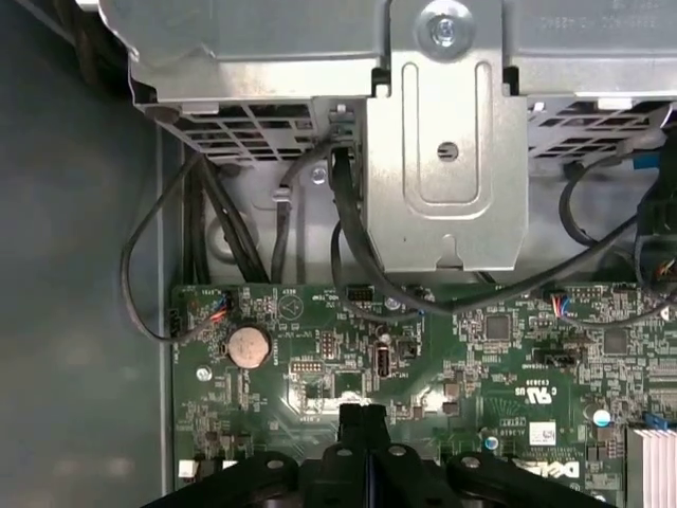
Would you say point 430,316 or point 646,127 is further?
point 430,316

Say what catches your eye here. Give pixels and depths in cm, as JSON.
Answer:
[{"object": "metal drive bracket", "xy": [444, 159], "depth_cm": 12.6}]

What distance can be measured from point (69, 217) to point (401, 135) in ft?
0.366

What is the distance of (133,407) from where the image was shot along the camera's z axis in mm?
178

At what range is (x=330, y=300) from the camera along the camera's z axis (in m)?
0.208

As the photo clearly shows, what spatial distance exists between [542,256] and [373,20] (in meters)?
0.152

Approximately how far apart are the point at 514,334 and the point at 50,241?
0.649 feet

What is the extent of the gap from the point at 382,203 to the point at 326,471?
7.4 cm

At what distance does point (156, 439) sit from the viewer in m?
0.198

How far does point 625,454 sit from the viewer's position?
0.205 meters

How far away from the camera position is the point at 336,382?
208 millimetres

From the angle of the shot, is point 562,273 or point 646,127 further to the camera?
point 562,273

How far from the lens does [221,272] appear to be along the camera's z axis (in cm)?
22.6

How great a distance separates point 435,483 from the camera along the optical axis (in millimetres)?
92

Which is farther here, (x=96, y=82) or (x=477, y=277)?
(x=477, y=277)

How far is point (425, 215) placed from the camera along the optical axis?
12.5 centimetres

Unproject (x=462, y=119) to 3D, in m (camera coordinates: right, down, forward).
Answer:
(0.038, -0.042, 0.125)

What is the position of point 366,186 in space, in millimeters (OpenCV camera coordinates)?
(9, -22, 127)
